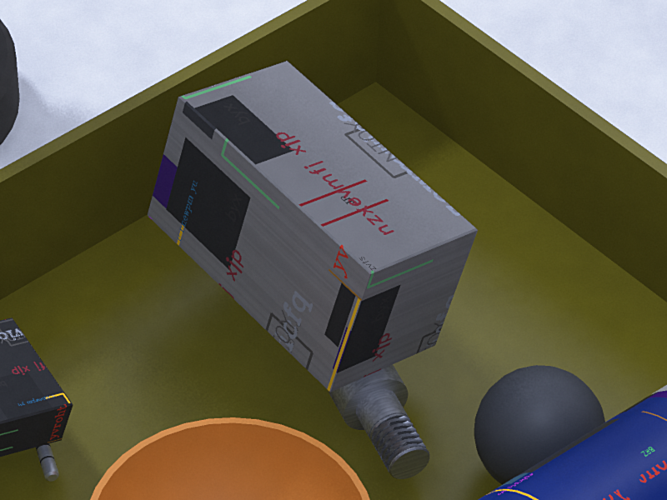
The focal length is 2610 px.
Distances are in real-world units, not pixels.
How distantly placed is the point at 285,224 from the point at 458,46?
182 millimetres

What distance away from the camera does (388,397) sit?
3.746ft

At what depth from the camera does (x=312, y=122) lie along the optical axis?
1.151 m

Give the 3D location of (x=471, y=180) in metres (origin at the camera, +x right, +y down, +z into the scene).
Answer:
(0.067, -0.034, 1.275)

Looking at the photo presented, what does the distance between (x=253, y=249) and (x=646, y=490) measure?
0.707 ft

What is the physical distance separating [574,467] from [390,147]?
30.4 centimetres

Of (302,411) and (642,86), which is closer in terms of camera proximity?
(302,411)

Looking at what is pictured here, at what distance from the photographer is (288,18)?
4.089ft

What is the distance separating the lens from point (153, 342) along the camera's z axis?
47.02 inches

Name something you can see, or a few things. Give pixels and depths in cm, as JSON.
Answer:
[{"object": "box", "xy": [309, 223], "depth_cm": 110.2}]

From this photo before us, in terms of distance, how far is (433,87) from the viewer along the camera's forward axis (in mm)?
1286

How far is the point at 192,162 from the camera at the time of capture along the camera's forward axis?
114.9cm

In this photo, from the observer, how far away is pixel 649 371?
119.0 centimetres

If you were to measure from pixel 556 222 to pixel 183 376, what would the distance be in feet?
0.666

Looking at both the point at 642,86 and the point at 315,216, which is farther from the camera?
the point at 642,86

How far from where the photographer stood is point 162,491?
43.62 inches

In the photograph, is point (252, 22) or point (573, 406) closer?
point (573, 406)

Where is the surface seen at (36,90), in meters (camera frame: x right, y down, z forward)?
(-0.150, -0.080, 1.318)
